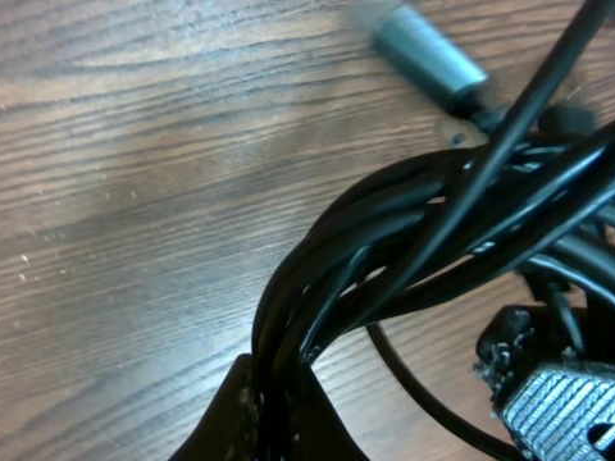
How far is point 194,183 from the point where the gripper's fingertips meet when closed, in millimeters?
148

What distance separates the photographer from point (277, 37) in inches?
8.33

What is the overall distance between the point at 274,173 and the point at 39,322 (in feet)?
0.50

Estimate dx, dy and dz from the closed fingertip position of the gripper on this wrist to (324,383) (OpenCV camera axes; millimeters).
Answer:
(18, 68, 183)

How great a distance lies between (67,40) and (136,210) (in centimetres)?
8.6

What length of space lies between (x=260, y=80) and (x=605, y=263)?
177 millimetres

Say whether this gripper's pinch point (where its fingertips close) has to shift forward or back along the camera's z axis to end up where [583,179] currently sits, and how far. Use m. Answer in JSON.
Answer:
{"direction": "back", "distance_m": 0.024}

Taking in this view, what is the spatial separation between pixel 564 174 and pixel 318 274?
45 millimetres

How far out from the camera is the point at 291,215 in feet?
0.79

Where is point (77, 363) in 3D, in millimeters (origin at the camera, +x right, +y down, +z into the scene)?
(-131, 76, 228)

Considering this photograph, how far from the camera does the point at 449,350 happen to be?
29.8 centimetres

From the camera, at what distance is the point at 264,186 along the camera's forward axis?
0.757 ft

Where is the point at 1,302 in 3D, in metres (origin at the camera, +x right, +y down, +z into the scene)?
(-0.161, 0.038, 0.208)

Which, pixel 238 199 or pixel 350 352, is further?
pixel 350 352

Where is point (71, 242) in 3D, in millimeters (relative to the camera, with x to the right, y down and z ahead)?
(-124, 6, 210)

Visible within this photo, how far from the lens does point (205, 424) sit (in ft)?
0.21

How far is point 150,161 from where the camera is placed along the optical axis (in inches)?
8.29

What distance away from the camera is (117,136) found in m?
0.20

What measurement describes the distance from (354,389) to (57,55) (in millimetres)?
261

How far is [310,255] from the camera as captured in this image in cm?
8.5

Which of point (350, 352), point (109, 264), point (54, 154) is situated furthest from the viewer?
point (350, 352)

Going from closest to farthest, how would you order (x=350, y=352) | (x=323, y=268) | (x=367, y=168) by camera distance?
1. (x=323, y=268)
2. (x=367, y=168)
3. (x=350, y=352)

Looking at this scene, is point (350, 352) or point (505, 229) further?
point (350, 352)

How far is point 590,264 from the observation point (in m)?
0.08

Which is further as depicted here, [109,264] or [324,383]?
[324,383]

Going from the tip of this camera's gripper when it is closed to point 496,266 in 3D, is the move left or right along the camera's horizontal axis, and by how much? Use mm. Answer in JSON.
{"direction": "right", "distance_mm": 40}

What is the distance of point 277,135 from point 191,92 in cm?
4.9
